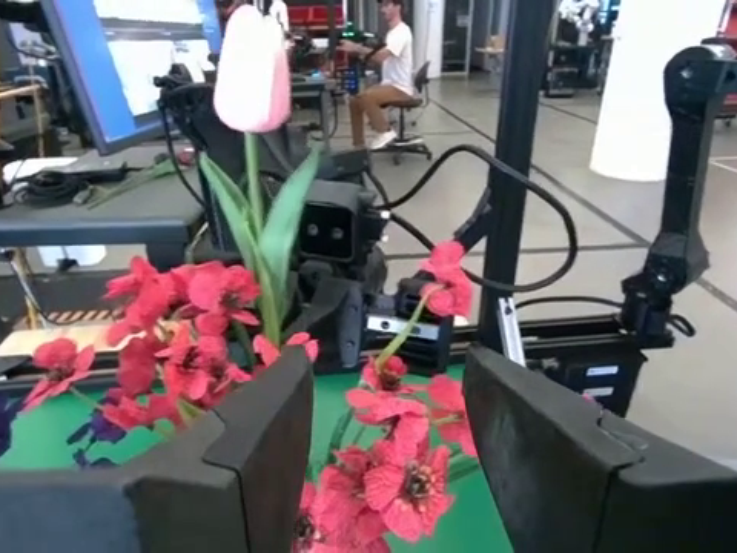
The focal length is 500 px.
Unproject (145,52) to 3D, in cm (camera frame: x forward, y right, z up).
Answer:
(97.1, -44.6, 44.6)

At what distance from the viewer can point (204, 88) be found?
1.703 ft

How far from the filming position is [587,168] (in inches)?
181.61

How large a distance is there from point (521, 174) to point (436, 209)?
10.579 ft

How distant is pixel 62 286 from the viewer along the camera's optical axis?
2722 millimetres

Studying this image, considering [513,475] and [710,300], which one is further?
[710,300]

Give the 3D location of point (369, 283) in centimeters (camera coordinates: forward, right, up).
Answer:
(35.9, 0.0, -0.5)

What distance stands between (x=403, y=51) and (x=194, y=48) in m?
3.522

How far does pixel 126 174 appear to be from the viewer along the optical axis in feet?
3.615

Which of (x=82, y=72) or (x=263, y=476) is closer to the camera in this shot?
(x=263, y=476)

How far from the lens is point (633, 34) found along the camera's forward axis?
3661mm

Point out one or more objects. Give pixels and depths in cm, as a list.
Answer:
- white-pink tulip [254,69]: 17.9 cm

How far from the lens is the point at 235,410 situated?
0.240 ft

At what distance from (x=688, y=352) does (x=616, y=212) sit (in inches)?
65.38

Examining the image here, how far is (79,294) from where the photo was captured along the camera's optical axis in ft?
8.624

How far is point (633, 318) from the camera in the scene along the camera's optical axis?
75.0 centimetres

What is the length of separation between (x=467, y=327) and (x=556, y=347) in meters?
0.131

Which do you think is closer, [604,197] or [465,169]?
[604,197]
